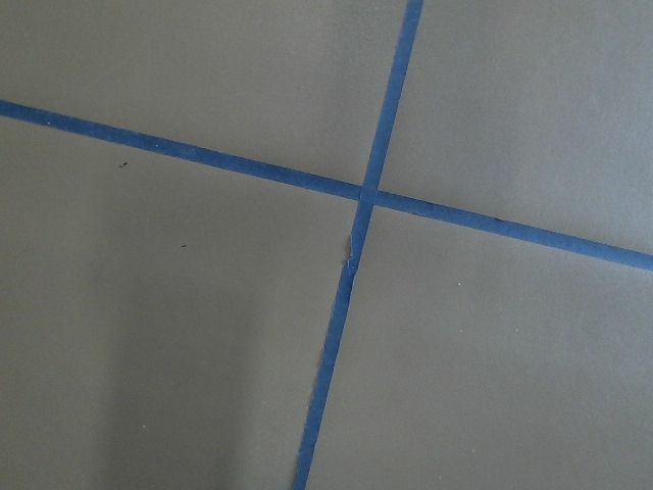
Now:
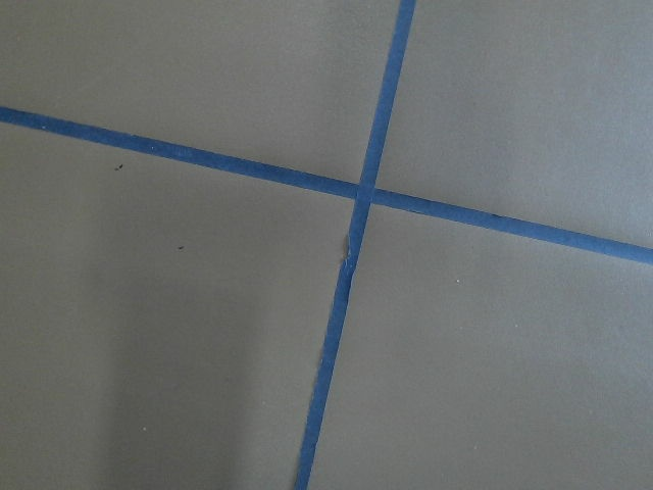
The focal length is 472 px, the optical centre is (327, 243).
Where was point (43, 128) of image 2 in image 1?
[48, 124]
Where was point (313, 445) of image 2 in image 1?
[312, 445]
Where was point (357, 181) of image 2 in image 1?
[361, 182]
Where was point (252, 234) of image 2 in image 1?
[255, 233]
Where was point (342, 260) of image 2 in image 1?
[344, 262]
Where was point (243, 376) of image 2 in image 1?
[243, 375]
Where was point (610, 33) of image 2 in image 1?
[616, 39]
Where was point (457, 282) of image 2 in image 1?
[458, 285]
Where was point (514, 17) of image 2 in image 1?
[520, 22]
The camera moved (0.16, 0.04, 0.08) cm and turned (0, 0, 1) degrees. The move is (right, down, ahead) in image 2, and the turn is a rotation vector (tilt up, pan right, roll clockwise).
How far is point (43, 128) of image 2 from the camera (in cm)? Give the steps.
Same point in image 1: (48, 124)
Lens distortion: small
With the camera's turn undone = (48, 124) rotated by (0, 0, -1) degrees = (46, 129)
Disparity in x = 46 - 43 = 3 px, too small to triangulate
Estimated depth: about 30.3 cm
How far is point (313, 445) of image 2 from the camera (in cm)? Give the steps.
Same point in image 1: (312, 445)
Lens distortion: small
With the camera's turn undone = (312, 445) rotated by (0, 0, -1) degrees = (316, 445)
Disparity in x = 316 - 313 = 3 px, too small to triangulate
Estimated depth: about 31.5 cm
